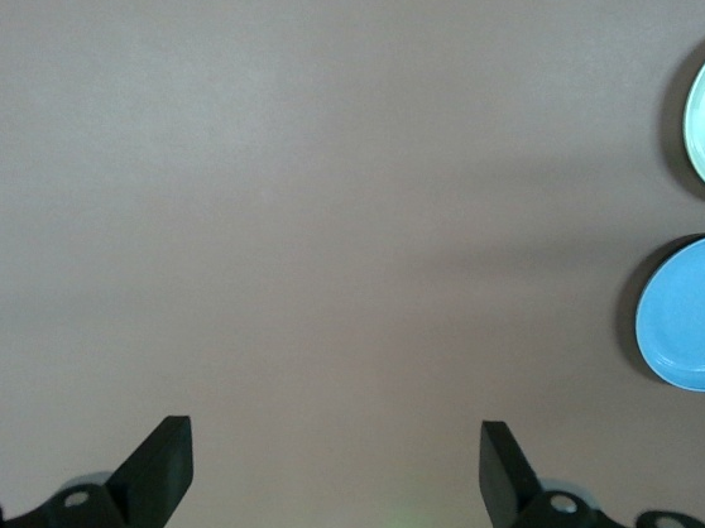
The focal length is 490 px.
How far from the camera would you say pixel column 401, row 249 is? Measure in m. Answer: 0.569 meters, roughly.
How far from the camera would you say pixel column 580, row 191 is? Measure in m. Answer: 0.544 meters, roughly.
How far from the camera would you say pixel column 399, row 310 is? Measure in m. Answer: 0.589 meters, roughly.
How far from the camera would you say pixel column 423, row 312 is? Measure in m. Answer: 0.589 meters, roughly.
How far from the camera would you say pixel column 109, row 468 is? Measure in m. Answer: 0.661 meters, roughly.
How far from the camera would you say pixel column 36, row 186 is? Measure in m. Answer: 0.565 meters, roughly.
